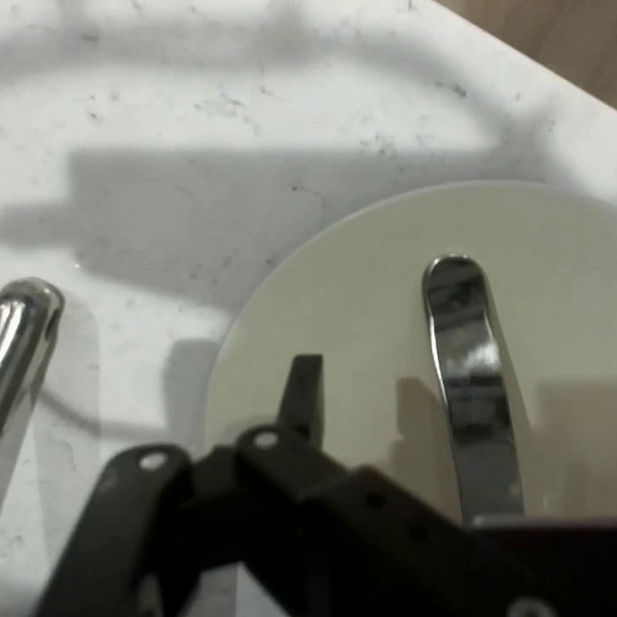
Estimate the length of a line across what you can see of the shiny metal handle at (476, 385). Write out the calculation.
Physical size ~ 2.1 cm
Endpoints: (442, 392), (503, 381)
Size in the image = sqrt((503 - 442)**2 + (392 - 381)**2) = 62 px
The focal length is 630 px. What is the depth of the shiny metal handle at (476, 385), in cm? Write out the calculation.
Depth = focal length * physical size / size in the image = 630 * 2.1 / 62 = 21.3 cm
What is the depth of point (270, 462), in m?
0.109
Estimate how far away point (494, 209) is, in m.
0.200
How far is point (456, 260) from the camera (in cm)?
20.7
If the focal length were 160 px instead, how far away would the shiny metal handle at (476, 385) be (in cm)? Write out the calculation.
Depth = focal length * physical size / size in the image = 160 * 2.1 / 62 = 5.4 cm
